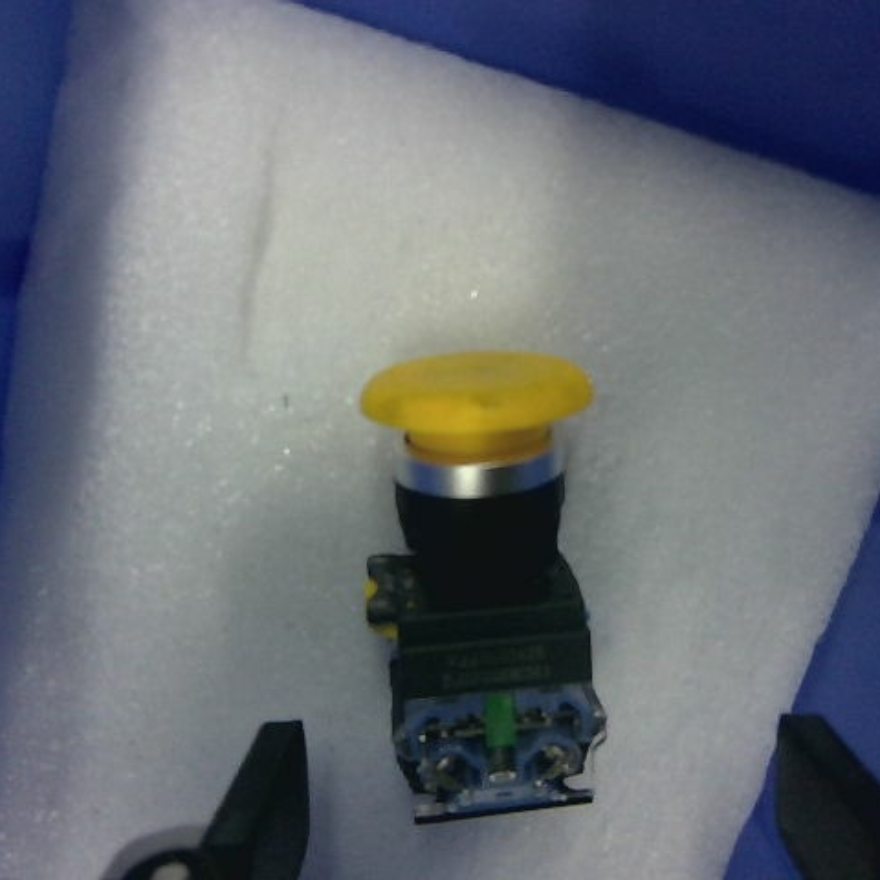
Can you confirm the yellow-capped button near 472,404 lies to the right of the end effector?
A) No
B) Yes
A
